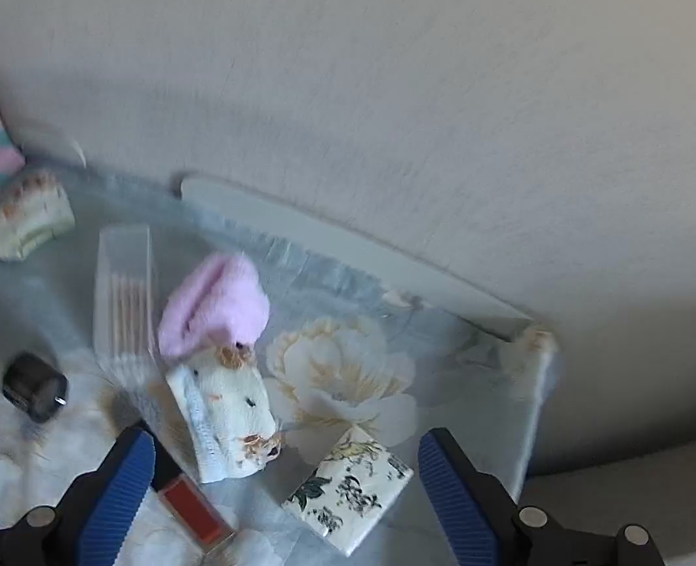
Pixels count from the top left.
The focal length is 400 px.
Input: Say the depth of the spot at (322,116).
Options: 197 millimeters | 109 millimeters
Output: 197 millimeters
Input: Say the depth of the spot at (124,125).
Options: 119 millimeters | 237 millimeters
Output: 237 millimeters
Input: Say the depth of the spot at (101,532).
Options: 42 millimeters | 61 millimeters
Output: 61 millimeters
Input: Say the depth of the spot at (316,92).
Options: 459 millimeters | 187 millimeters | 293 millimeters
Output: 187 millimeters
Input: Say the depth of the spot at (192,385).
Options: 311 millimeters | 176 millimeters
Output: 176 millimeters
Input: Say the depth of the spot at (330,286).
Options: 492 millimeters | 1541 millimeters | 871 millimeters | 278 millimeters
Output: 278 millimeters
